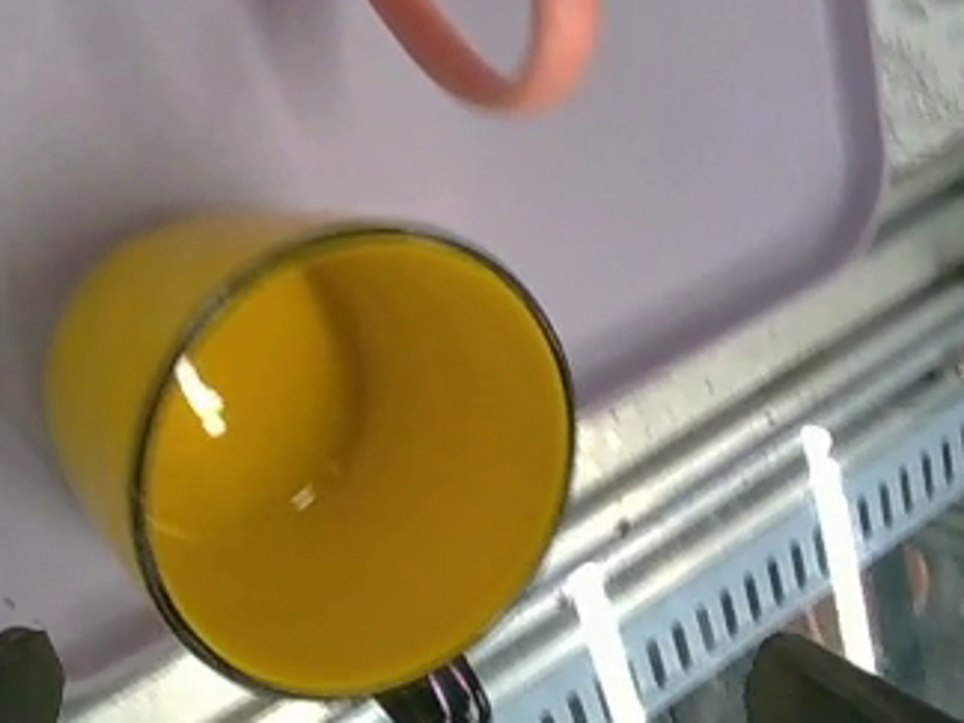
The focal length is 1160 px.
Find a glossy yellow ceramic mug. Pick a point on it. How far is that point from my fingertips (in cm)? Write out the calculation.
Where the fingertips would meet: at (397, 651), depth ≈ 14.9 cm
Glossy yellow ceramic mug: at (310, 415), depth ≈ 28.3 cm
Ahead = object depth − fingertip depth = 28.3 − 14.9 = 13.4 cm
Right of the fingertips ≈ -2.4 cm
Down from the fingertips ≈ -4.1 cm
Distance = √(ahead² + right² + down²) = √(13.4² + (-2.4)² + (-4.1)²) = 14.2 cm
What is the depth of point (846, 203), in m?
0.359
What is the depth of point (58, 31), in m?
0.239
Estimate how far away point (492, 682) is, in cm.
34.9
